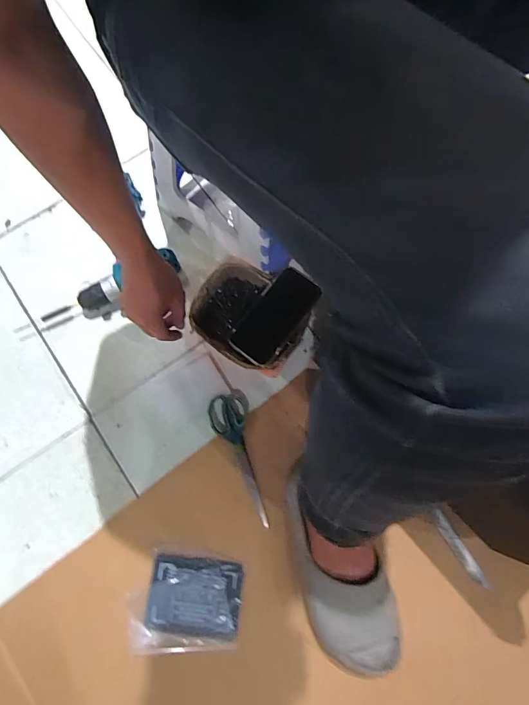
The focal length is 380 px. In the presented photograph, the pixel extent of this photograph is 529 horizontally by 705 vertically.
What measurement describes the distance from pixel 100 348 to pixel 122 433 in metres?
0.16

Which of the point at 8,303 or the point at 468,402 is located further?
the point at 8,303

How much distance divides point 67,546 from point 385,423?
24.07 inches

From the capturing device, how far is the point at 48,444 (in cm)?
63.7

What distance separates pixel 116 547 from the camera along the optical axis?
23.62 inches

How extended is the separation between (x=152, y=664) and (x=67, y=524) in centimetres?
24.2

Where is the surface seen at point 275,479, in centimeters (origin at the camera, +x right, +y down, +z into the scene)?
(1.8, 20.6, 62.0)

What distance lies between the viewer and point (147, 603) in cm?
57.5

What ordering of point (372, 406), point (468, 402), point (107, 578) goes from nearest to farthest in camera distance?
point (468, 402) → point (372, 406) → point (107, 578)

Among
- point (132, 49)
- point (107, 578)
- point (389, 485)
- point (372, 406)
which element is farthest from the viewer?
point (107, 578)

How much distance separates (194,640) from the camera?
563 mm

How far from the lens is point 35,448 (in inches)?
25.02

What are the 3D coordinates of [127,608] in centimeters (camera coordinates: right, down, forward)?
(-20.5, 38.2, 56.9)

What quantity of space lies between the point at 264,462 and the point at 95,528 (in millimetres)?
286

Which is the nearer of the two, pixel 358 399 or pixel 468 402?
pixel 468 402

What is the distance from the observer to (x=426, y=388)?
0.572 ft

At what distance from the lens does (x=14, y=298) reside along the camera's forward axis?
703 mm

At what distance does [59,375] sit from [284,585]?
0.51m

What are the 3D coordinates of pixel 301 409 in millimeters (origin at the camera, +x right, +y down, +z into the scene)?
(63, 97, 648)

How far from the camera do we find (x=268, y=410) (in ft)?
2.17

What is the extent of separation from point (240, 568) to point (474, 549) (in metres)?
0.37

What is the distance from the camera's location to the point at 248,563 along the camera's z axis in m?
0.59

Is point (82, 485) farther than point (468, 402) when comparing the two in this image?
Yes
